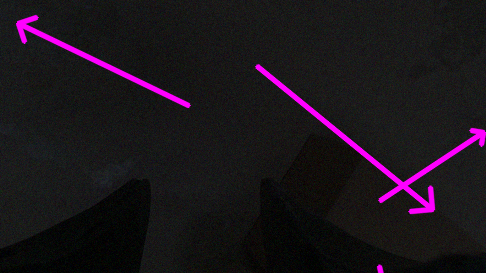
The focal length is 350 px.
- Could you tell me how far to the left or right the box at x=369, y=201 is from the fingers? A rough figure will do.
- Right: 10 cm
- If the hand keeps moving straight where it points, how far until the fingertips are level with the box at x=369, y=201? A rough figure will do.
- ~3 cm
